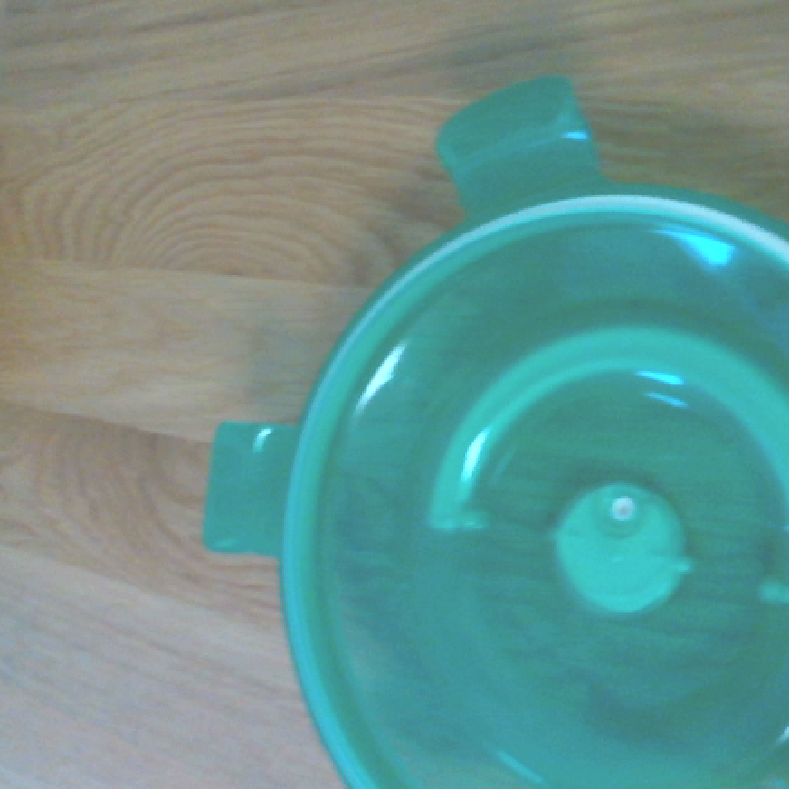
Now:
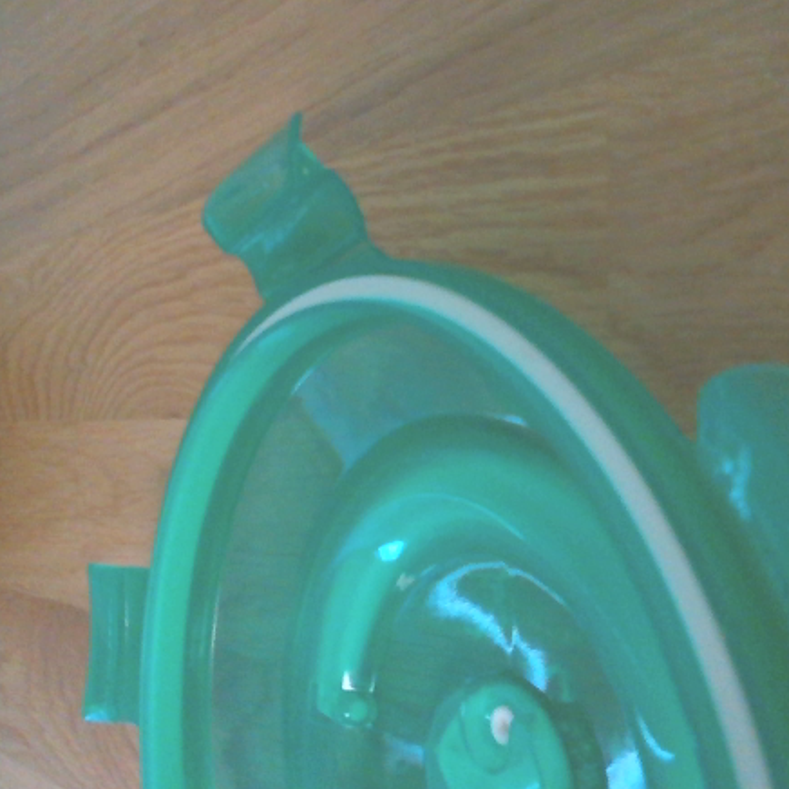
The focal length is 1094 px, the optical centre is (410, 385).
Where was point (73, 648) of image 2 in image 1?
[100, 456]
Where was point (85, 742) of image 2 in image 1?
[112, 532]
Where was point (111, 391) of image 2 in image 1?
[160, 245]
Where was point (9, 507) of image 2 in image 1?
[19, 333]
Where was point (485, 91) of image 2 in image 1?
[579, 72]
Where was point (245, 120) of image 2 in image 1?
[339, 43]
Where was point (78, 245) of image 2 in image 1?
[127, 112]
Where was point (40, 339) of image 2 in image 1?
[70, 188]
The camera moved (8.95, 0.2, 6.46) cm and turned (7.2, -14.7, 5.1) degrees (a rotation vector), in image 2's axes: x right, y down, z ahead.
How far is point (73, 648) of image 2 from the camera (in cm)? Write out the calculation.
Same point in image 1: (100, 456)
Lens distortion: small
With the camera's turn undone = (100, 456) rotated by (-7.2, 14.7, -5.1) degrees = (399, 606)
Shift in x = 399 − 73 = 326 px
Pixels from centre = 399 − 410 = -11 px
Depth = (focal length × move right − pixels from centre × move ahead) ÷ shift = (1094 × 8.95 − (-11) × 6.46) ÷ 326 = (9791.3 − (-71.06)) ÷ 326 = 9862.36 ÷ 326 = 30.3 cm
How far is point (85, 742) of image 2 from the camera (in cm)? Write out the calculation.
Same point in image 1: (112, 532)
Lens distortion: small
With the camera's turn undone = (112, 532) rotated by (-7.2, 14.7, -5.1) degrees = (416, 682)
Shift in x = 416 − 85 = 331 px
Pixels from centre = 416 − 410 = 6 px
Depth = (focal length × move right − pixels from centre × move ahead) ÷ shift = (1094 × 8.95 − 6 × 6.46) ÷ 331 = (9791.3 − 38.76) ÷ 331 = 9752.54 ÷ 331 = 29.5 cm
